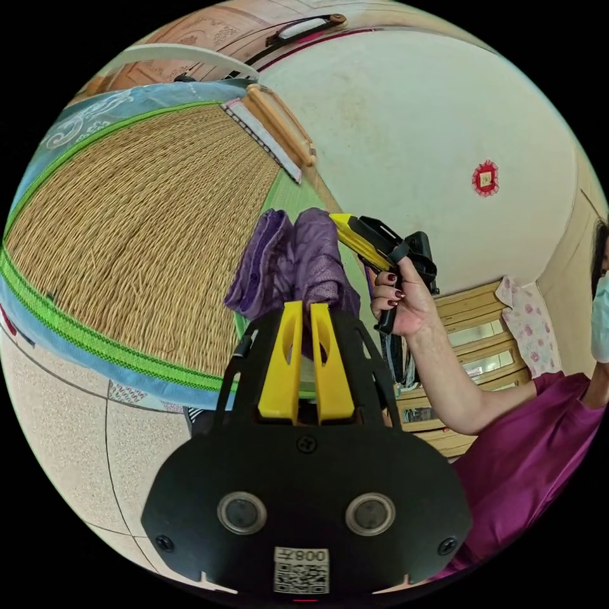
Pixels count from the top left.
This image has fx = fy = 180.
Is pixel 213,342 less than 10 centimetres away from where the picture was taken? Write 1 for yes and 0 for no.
0
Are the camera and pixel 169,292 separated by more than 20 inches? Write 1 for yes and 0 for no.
0
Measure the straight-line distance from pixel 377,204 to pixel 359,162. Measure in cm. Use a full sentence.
The 3D distance between pixel 377,204 and pixel 359,162 comes to 38.8 centimetres.
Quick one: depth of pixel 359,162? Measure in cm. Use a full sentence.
From where the picture was taken, pixel 359,162 is about 90.0 centimetres away.
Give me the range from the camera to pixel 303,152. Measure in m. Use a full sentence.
Measured from the camera, pixel 303,152 is 0.601 metres away.
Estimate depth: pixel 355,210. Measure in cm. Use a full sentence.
Pixel 355,210 is at a depth of 128.0 centimetres.
